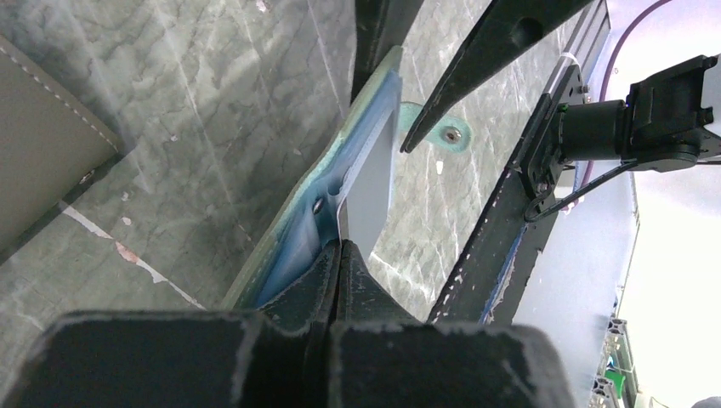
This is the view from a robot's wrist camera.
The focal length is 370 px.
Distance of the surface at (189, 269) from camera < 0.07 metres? nope
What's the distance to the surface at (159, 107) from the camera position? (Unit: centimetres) 14.2 centimetres
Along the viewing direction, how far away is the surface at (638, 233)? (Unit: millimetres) 832 millimetres
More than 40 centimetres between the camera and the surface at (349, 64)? nope
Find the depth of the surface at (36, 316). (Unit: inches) 4.7 inches
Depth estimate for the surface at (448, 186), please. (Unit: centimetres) 28.4 centimetres
